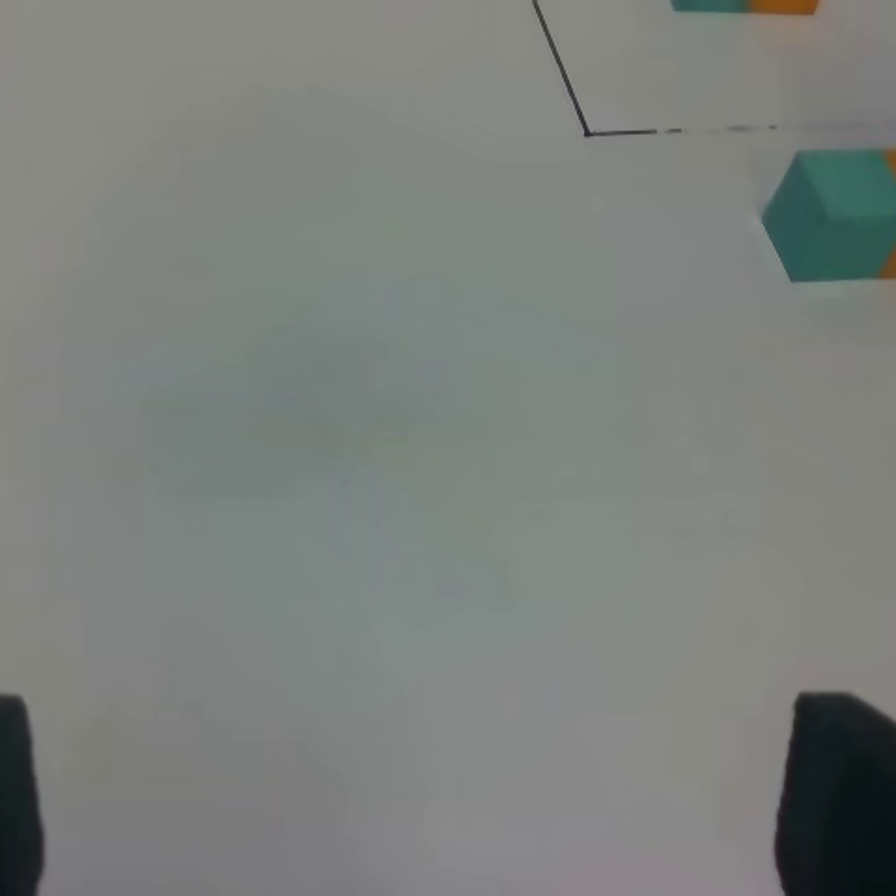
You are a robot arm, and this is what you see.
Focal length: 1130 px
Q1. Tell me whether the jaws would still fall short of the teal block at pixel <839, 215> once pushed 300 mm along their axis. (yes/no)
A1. Yes.

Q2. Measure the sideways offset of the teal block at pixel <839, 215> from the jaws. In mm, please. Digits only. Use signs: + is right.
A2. 183

